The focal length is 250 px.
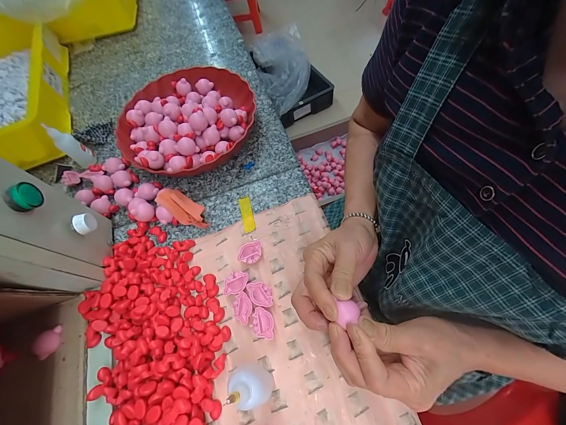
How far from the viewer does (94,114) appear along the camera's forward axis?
556mm

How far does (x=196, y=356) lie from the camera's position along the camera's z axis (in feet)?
0.90

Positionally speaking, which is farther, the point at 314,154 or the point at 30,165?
the point at 314,154

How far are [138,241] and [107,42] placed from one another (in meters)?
0.68

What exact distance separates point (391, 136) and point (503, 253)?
0.445 ft

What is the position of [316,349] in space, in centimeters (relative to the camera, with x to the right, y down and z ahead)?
(4.0, 16.2, 29.4)

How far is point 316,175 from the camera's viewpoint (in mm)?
1264

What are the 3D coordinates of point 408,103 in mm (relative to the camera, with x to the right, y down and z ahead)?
(114, -99, 227)

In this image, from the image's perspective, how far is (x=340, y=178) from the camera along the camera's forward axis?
1.25 m

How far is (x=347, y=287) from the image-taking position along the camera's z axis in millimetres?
243

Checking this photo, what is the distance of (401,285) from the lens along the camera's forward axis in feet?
0.86

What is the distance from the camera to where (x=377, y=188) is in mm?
287

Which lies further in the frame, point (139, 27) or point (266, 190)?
point (139, 27)

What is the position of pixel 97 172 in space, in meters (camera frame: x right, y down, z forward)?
(-0.339, -0.072, 0.454)

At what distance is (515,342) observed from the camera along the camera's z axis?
8.99 inches

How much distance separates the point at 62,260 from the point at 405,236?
394mm

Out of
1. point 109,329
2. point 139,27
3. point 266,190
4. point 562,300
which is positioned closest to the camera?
point 562,300

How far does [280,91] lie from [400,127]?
137.8 cm

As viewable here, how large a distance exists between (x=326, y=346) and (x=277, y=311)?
2.73 inches

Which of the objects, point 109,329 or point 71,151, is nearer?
point 109,329

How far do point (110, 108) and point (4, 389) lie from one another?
0.52m

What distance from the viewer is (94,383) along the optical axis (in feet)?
0.95

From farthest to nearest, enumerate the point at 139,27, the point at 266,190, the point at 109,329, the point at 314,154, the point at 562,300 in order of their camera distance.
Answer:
the point at 314,154
the point at 139,27
the point at 266,190
the point at 109,329
the point at 562,300
